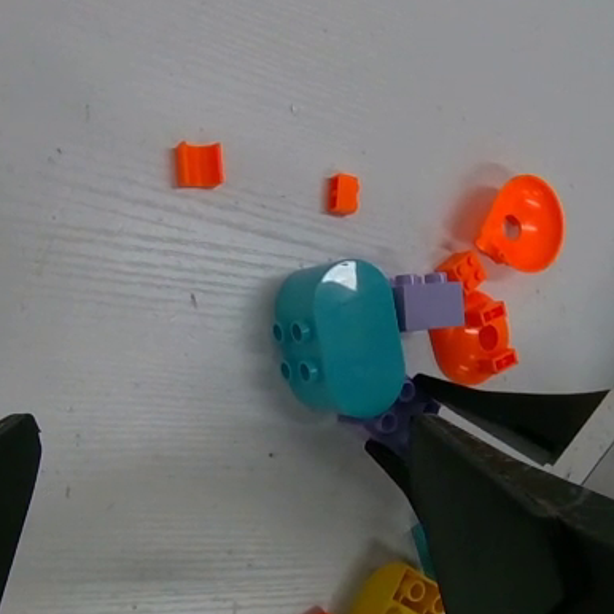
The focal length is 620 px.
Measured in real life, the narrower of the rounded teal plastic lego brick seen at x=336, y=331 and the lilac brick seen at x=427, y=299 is the lilac brick.
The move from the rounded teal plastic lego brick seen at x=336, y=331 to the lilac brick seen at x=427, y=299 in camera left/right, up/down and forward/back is 41 mm to the right, 14 mm up and 19 mm forward.
